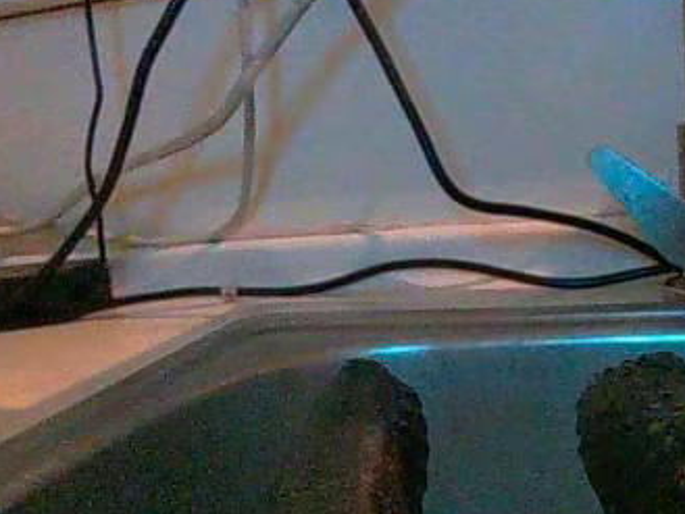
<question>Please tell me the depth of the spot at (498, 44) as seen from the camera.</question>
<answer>Looks like 44 centimetres.</answer>
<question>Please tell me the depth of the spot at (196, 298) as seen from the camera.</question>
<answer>Its depth is about 55 centimetres.</answer>
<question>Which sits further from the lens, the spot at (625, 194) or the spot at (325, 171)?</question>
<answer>Farther: the spot at (325, 171)</answer>
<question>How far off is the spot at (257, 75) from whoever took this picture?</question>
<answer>The spot at (257, 75) sits about 47 centimetres away.</answer>
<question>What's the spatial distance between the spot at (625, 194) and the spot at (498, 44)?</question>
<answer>12 centimetres or so.</answer>
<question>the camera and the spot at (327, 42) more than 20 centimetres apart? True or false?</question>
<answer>true</answer>
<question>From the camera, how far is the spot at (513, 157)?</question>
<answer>Roughly 45 centimetres.</answer>
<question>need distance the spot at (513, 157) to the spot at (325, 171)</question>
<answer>Straight line: 12 centimetres.</answer>
